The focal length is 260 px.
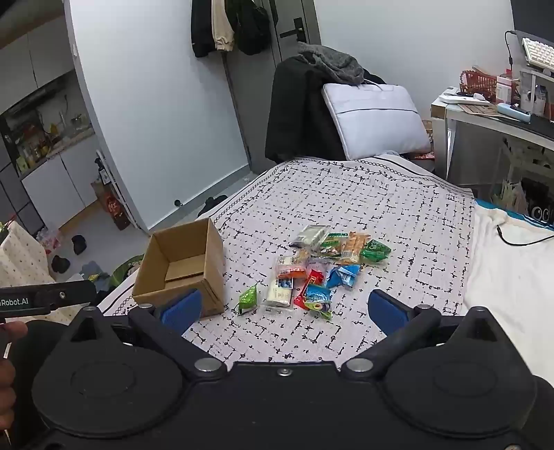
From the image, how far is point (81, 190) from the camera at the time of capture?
1941 millimetres

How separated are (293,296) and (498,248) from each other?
0.454m

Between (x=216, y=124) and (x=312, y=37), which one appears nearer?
(x=312, y=37)

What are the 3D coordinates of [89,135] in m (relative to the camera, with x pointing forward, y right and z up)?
(1.829, -1.856, 0.876)

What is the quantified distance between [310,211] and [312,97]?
0.395 m

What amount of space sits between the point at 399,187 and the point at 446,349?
0.657m

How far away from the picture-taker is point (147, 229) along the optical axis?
1.489 metres

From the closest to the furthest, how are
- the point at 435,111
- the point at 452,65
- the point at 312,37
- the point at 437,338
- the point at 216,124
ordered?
the point at 437,338 < the point at 435,111 < the point at 452,65 < the point at 312,37 < the point at 216,124

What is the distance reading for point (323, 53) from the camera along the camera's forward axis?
0.796 meters

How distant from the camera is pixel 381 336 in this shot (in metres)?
0.351

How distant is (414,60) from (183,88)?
1.305m

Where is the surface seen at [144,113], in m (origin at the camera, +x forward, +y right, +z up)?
(1.234, -0.810, 0.661)

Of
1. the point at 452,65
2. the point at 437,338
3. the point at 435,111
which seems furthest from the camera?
the point at 452,65

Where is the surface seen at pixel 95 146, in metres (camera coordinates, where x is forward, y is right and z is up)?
(1.911, -1.814, 0.778)

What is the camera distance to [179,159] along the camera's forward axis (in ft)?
4.963

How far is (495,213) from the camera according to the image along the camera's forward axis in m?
0.475

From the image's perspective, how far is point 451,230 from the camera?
18.90 inches

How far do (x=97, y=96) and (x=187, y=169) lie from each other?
30.47 inches

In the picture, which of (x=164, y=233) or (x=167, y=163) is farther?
(x=167, y=163)

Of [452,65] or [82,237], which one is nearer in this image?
[452,65]

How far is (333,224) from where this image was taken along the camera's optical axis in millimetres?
591

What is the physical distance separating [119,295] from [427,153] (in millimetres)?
1091

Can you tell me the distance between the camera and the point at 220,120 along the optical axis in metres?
1.646
